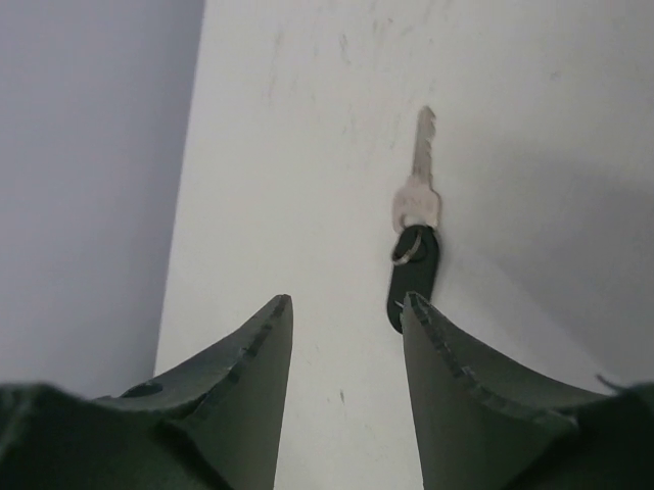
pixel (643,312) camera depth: 11.5 cm
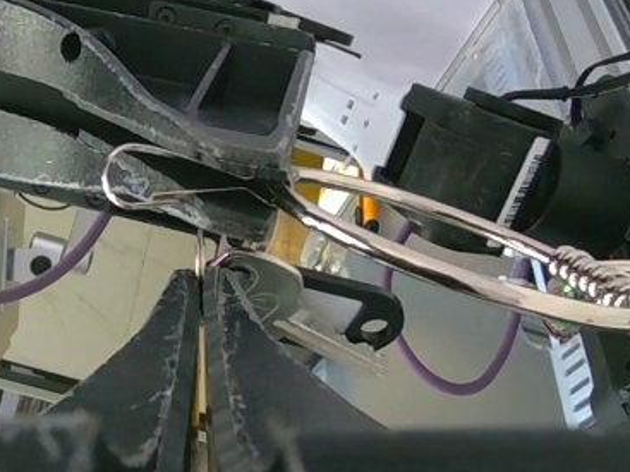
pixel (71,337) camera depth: 266.0 cm
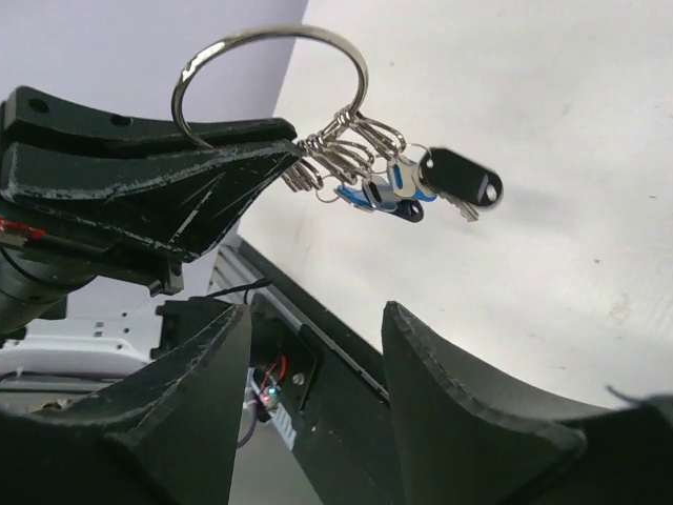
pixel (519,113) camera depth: 34.5 cm
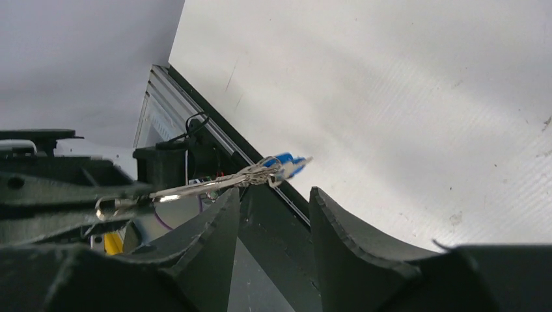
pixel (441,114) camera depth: 29.3 cm
